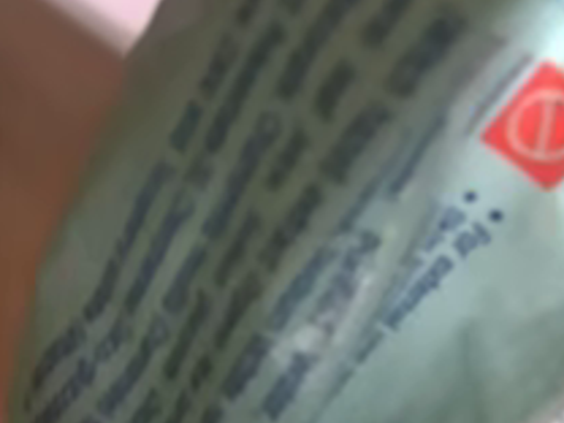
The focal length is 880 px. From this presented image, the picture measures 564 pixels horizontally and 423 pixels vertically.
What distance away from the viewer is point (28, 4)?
0.602m

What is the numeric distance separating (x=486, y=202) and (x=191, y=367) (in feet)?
0.083

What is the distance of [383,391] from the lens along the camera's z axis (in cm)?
6.6

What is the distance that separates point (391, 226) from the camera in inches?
2.43

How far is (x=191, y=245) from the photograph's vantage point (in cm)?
6.7

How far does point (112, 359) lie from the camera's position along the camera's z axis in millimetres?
72

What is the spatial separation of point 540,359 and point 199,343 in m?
0.025

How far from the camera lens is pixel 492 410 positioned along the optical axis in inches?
2.53

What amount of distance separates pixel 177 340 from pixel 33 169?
51.4cm

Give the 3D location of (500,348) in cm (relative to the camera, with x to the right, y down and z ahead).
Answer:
(1.5, 1.0, 6.3)

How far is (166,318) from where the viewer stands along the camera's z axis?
0.069 metres

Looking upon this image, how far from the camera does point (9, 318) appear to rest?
510 millimetres

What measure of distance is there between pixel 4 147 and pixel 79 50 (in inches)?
4.23

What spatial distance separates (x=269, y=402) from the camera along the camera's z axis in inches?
2.60

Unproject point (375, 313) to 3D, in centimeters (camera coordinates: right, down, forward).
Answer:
(0.7, 0.7, 6.4)

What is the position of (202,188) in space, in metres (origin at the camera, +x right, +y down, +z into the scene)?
(-0.006, -0.002, 0.067)
